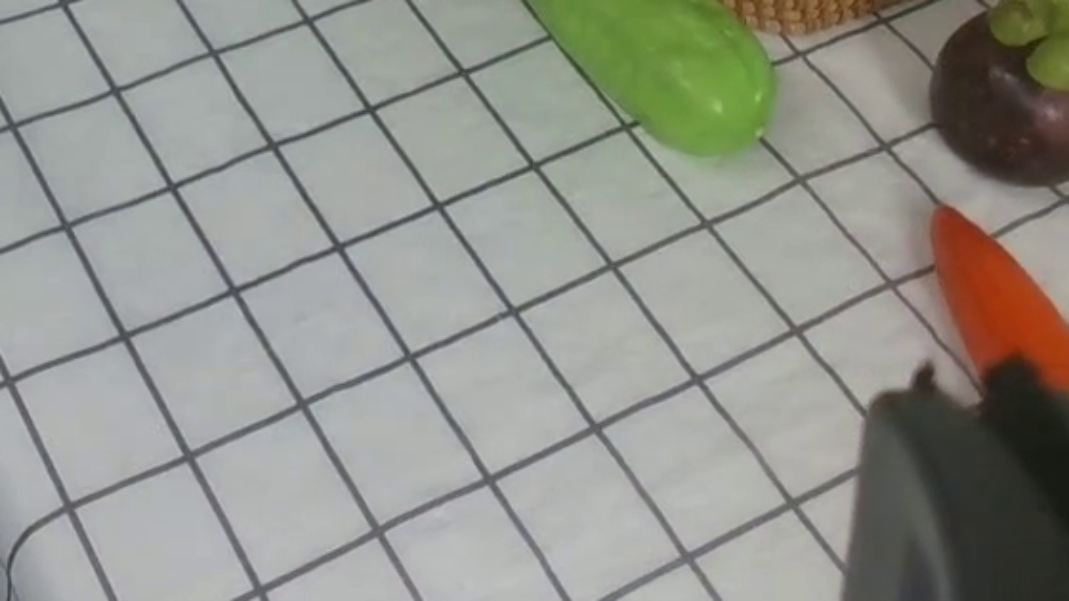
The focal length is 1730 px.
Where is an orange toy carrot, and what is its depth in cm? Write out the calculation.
Position in the image: (1008, 323)
Opposite edges: (976, 373), (1056, 311)
Size in the image = sqrt((1056 - 976)^2 + (373 - 311)^2) = 101 px
Actual size ≈ 3.2 cm
Distance = focal length * actual size / size in the image = 1730 * 3.2 / 101 = 54.8 cm
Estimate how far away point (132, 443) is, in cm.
53.6
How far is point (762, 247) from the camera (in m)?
0.595
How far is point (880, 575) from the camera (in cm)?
9.9
